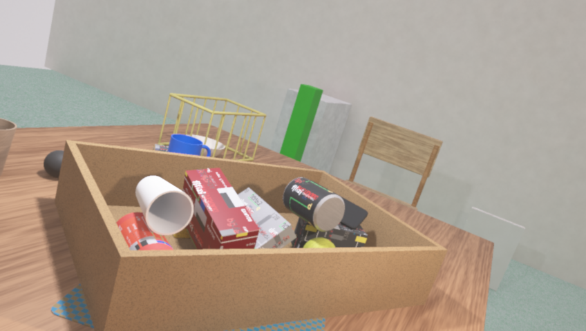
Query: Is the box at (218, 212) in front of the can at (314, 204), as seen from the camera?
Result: Yep
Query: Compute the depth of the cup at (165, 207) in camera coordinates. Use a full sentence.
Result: The camera's distance to the cup at (165, 207) comes out to 74.7 cm.
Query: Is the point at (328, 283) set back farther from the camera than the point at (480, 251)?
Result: Nope
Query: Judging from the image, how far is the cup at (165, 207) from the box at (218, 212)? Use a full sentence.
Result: The distance of the cup at (165, 207) from the box at (218, 212) is about 9.3 cm.
